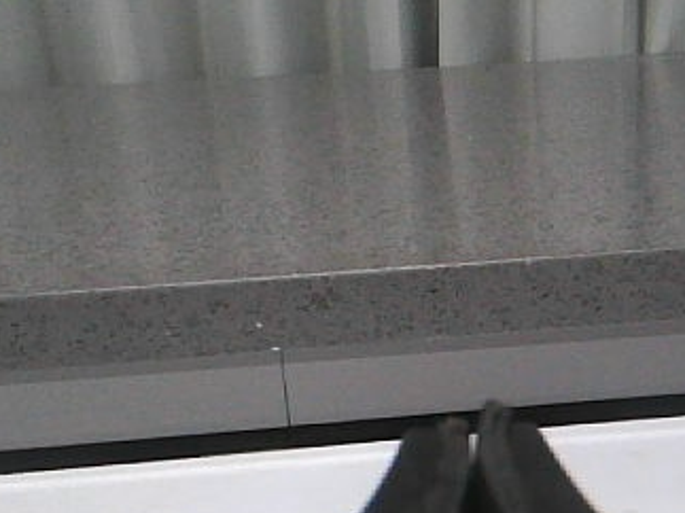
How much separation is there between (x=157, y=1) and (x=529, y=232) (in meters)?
0.705

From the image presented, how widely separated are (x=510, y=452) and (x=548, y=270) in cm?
40.6

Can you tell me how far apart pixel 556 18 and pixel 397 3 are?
0.171 m

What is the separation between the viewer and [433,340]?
1.718 ft

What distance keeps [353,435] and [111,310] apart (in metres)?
0.140

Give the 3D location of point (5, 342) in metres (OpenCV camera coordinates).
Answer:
(-0.162, 0.042, 0.532)

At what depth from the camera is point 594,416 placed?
55.0cm

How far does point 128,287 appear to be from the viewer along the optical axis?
1.712 feet

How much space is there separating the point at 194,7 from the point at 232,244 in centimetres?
65.0

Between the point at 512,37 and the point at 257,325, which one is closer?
the point at 257,325

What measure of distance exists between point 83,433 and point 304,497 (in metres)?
0.130

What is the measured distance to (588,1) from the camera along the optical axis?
1081 millimetres

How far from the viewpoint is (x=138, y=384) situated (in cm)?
54.7

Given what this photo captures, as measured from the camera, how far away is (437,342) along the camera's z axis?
52.9cm

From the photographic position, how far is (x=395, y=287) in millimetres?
513

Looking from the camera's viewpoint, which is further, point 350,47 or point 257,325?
point 350,47

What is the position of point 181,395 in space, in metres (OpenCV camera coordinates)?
(-0.082, 0.071, 0.550)

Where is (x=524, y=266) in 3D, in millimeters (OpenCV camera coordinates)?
(90, 5, 506)

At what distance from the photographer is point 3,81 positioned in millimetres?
1153

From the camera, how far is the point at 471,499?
10.9cm
